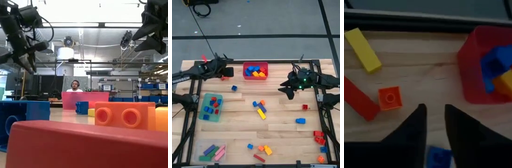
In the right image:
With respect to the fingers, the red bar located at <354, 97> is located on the left.
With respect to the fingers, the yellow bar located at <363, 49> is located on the left.
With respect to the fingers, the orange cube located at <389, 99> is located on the left.
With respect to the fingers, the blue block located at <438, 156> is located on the right.
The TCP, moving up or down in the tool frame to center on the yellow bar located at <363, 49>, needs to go 1 inch up.
